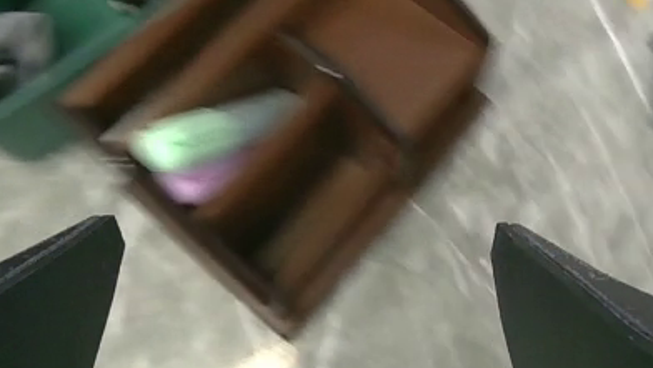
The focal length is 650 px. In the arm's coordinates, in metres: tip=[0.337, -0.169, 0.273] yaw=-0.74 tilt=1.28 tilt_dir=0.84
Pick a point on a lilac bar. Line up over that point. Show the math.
Lilac bar: at (197, 185)
Spot straight below the gripper: (338, 354)
Error right in the image ≈ -0.062 m
Error up in the image ≈ 0.064 m
Image right, in the arm's axes = (cos(yaw), sin(yaw)) = (cos(-0.74), sin(-0.74)) = (0.738, -0.674)
Image up, in the arm's axes = (-sin(yaw), cos(yaw)) = (0.674, 0.738)
Move = error right × image right + error up × image up = -0.062 × (0.738, -0.674) + 0.064 × (0.674, 0.738) = (-0.003, 0.089) m
Goal = tip + move = (0.337, -0.169) + (-0.003, 0.089) = (0.334, -0.080) m
Length of the move = √((-0.003)² + 0.089²) = 0.089 m
Already lined up (within 0.02 m)? 0.089 ≥ 0.02, so no
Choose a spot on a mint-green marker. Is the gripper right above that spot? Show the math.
Mint-green marker: at (194, 137)
Spot straight below the gripper: (338, 354)
Error right in the image ≈ -0.061 m
Error up in the image ≈ 0.079 m
Image right, in the arm's axes = (cos(yaw), sin(yaw)) = (cos(-0.74), sin(-0.74)) = (0.738, -0.674)
Image up, in the arm's axes = (-sin(yaw), cos(yaw)) = (0.674, 0.738)
Move = error right × image right + error up × image up = -0.061 × (0.738, -0.674) + 0.079 × (0.674, 0.738) = (0.008, 0.099) m
Goal = tip + move = (0.337, -0.169) + (0.008, 0.099) = (0.345, -0.070) m
Length of the move = √(0.008² + 0.099²) = 0.099 m
Lined up (within 0.02 m)? 0.099 ≥ 0.02, so no
